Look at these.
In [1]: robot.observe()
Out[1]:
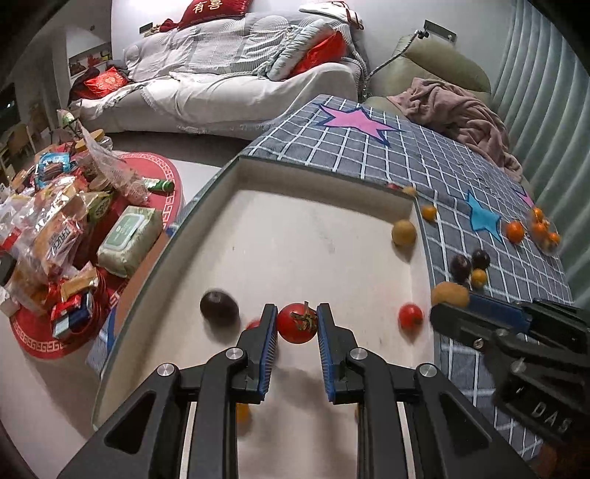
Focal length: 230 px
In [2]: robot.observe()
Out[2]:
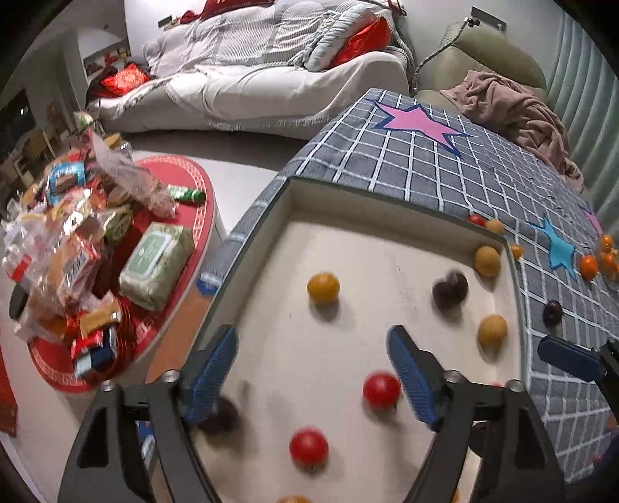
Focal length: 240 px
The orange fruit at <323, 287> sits 15.1 centimeters from the camera.
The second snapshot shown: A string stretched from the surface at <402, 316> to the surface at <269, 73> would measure 119.1 centimeters.
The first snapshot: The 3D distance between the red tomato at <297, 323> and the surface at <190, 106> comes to 136.9 centimeters.
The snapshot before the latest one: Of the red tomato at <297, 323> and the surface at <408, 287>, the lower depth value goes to the red tomato at <297, 323>.
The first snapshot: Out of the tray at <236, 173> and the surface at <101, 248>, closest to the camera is the tray at <236, 173>.
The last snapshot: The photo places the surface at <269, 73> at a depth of 84.5 centimeters.
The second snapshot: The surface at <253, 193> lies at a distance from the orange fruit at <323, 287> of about 98.2 centimeters.
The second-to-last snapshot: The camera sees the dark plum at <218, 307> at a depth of 14.1 centimeters.
